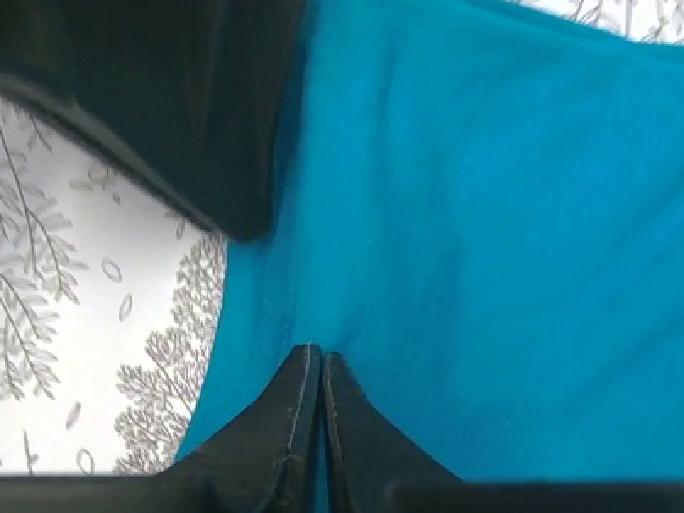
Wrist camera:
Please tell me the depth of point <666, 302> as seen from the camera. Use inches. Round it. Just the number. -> 8
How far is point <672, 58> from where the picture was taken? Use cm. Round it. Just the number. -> 21
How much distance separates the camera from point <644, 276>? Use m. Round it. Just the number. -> 0.20
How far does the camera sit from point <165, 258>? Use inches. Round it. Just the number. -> 8
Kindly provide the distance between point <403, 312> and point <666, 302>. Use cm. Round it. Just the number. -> 8
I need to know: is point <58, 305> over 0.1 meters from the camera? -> yes
